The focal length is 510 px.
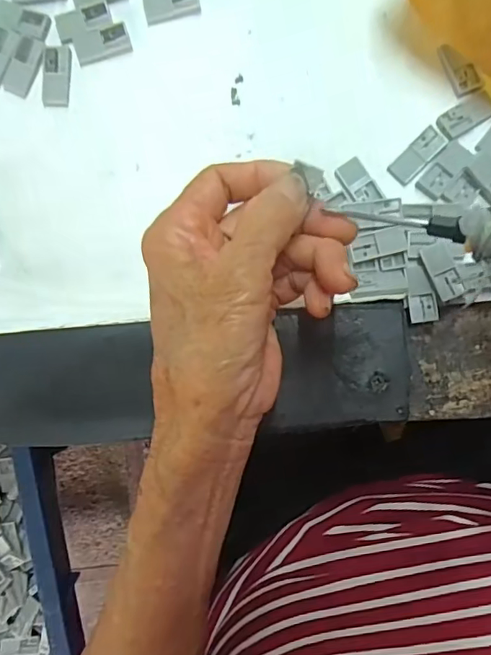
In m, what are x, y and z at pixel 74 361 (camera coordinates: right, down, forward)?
(-0.082, 0.016, 0.242)

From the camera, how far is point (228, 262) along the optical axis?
0.575 feet

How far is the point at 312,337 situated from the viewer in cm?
24.3

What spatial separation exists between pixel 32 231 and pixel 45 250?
0.039ft

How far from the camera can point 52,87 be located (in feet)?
0.848

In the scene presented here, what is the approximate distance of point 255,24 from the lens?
261 mm

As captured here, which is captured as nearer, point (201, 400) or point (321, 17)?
point (201, 400)

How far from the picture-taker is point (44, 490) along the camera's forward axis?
0.357m

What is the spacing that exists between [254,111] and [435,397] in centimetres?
16.9

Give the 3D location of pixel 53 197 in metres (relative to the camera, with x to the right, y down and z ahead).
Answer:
(-0.097, -0.065, 0.257)

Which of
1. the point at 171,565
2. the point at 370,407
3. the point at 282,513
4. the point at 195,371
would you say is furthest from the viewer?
the point at 282,513

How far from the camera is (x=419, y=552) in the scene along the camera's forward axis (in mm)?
246

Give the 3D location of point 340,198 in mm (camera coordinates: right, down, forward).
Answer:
(47, -64, 255)

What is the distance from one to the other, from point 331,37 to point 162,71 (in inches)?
3.38

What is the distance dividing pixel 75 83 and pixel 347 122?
138 millimetres

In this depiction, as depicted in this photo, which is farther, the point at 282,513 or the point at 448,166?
the point at 282,513

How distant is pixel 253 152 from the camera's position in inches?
10.13

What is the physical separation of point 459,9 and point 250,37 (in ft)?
0.325

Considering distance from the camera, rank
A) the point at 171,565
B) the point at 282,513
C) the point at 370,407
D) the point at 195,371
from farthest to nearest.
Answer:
1. the point at 282,513
2. the point at 370,407
3. the point at 171,565
4. the point at 195,371

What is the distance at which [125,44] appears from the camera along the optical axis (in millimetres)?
261

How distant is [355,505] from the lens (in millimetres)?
294

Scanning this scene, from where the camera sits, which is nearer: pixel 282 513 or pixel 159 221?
pixel 159 221

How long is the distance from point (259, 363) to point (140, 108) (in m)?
0.157
